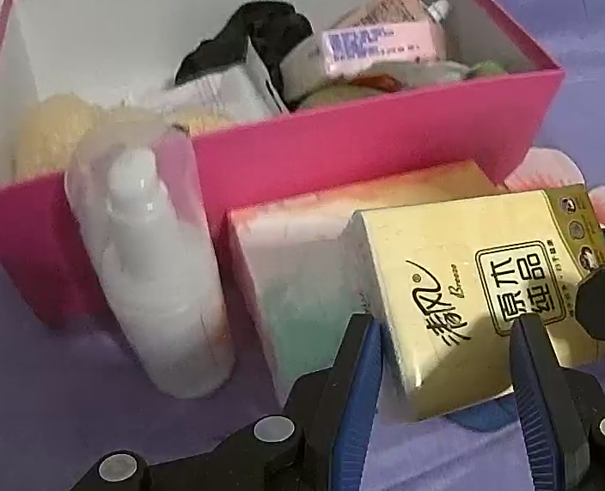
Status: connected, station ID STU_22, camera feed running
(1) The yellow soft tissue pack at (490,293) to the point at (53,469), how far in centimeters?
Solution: The distance of the yellow soft tissue pack at (490,293) from the point at (53,469) is about 19.6 cm.
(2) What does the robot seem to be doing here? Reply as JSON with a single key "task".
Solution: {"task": "reaching for a packet with Chinese writing on it"}
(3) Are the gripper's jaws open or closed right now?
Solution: They are open
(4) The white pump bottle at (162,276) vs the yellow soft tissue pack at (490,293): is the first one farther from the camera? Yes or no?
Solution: yes
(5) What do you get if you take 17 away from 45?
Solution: 28
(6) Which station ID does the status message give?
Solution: STU_22
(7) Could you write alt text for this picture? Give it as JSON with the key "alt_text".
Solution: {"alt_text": "Black and blue gripper jaws near a yellow tissue pack, with a white pump bottle and a pink box of assorted items on a purple cloth"}
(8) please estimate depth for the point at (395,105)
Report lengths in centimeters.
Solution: The point at (395,105) is at a depth of 21.5 cm.
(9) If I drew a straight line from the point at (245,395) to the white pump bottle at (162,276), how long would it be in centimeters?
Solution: Between the point at (245,395) and the white pump bottle at (162,276), the distance is 7.9 cm.
